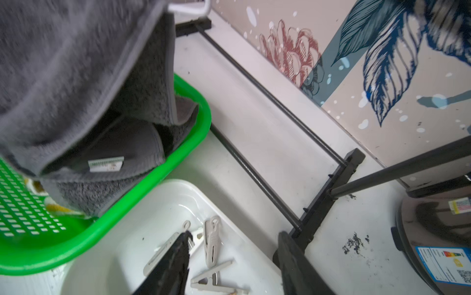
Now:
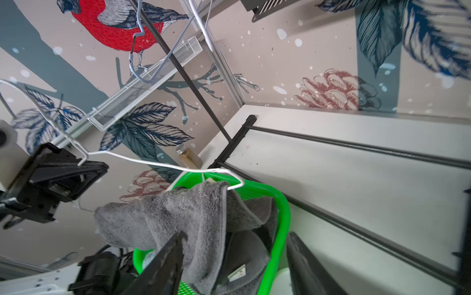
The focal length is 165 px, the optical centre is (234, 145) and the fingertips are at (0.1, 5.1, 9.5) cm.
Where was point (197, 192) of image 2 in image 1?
out of view
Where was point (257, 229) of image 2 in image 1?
[161, 128]
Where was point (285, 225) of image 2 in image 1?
[196, 141]
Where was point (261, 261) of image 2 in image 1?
[150, 161]
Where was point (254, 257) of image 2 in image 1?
[142, 155]
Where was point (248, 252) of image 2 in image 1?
[135, 146]
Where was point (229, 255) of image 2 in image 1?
[103, 140]
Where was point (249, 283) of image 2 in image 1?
[120, 179]
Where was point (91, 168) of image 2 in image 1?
out of view
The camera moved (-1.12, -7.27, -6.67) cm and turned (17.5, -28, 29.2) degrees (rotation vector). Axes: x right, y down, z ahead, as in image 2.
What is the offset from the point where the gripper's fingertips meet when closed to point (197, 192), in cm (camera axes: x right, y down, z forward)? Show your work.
In image 1: out of view, so can't triangulate
Depth ≈ 22.2 cm
Right of the camera ≈ -4.9 cm
Down from the camera ≈ 5.9 cm
From the fingertips = (right, down, depth) - fingertips = (-4.9, 5.9, 22.2) - (0.1, 5.1, 9.5) = (-5.0, 0.8, 12.7) cm
Between the fingers? no
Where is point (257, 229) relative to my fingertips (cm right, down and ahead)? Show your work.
In image 1: (161, 128)
Lens distortion: small, but non-square pixels can throw off triangulation
Depth ≈ 32.1 cm
Right of the camera ≈ 4.5 cm
Down from the camera ≈ 15.1 cm
From the fingertips = (right, down, depth) - fingertips = (4.5, 15.1, 32.1) - (0.1, 5.1, 9.5) = (4.4, 10.0, 22.6) cm
Between the fingers? no
